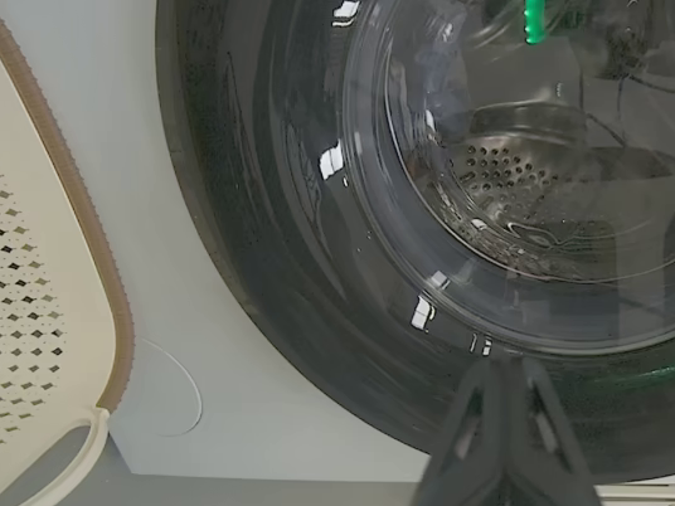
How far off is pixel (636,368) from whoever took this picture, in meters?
The depth is 0.357 meters.
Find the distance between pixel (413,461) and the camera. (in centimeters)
The depth is 49.1 centimeters.
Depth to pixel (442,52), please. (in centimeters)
It's about 36.7 centimeters away.
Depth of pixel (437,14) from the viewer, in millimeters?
Pixel (437,14) sits about 356 millimeters away.
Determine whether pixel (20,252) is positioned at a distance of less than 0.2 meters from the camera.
no
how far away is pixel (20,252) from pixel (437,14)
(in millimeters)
About 306 millimeters apart.
